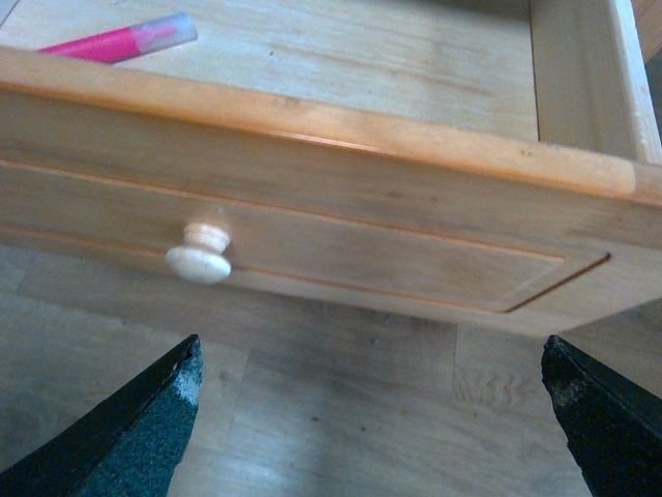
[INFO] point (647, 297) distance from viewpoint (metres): 0.159
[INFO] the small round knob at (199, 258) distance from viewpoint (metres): 0.154
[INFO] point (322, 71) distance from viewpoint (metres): 0.250
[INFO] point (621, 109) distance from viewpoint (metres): 0.173
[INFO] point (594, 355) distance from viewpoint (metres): 0.504
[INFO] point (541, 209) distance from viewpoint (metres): 0.117
